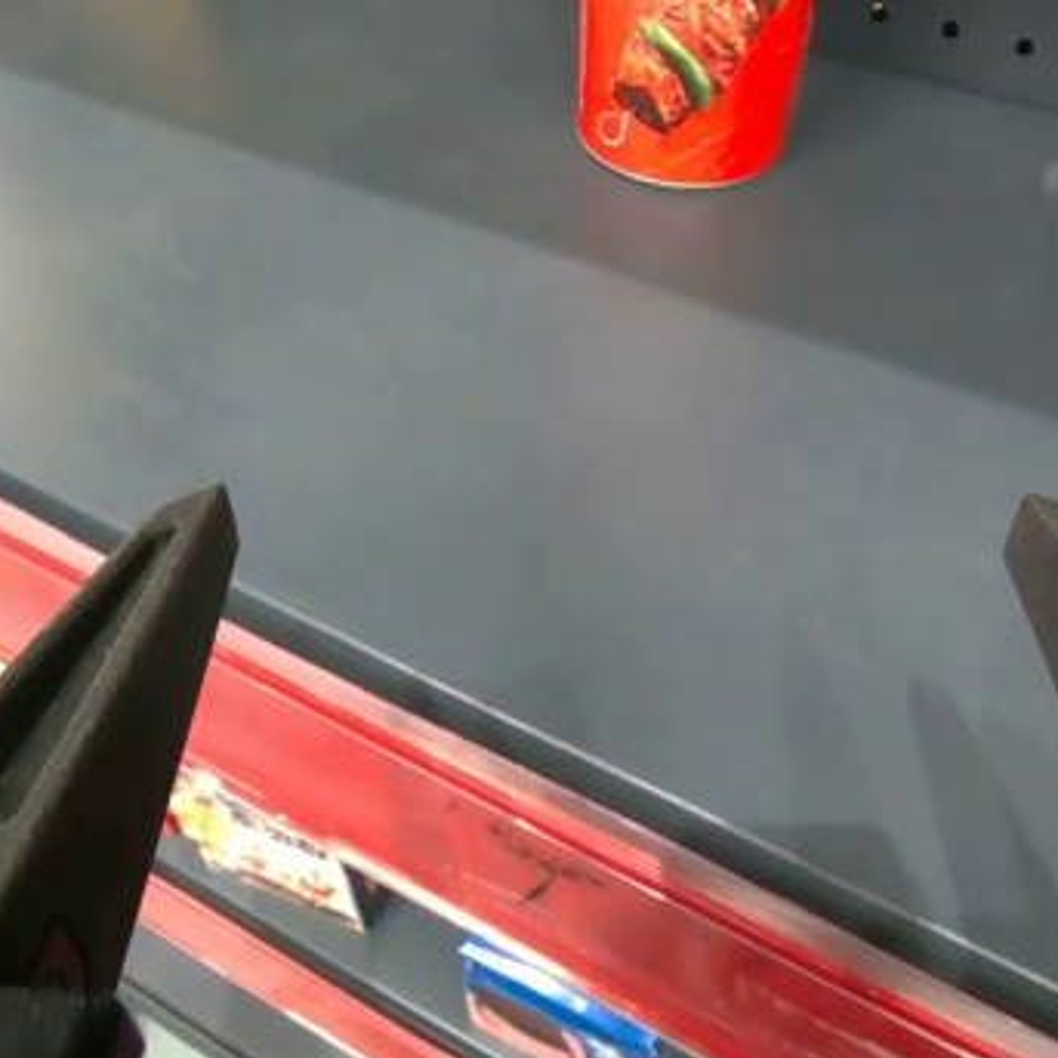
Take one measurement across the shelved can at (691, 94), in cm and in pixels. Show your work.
Physical size ≈ 6.5 cm
Endpoints: (581, 94), (794, 94)
Apparent size = 794 - 581 = 213 px
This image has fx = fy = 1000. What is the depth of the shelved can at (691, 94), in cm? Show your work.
Depth = focal length * physical size / apparent size = 1000 * 6.5 / 213 = 30.5 cm
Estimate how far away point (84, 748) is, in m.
0.080
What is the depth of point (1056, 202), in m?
0.302
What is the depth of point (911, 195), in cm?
30.8
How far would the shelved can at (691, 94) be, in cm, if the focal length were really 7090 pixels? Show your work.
Depth = focal length * physical size / apparent size = 7090 * 6.5 / 213 = 216.4 cm
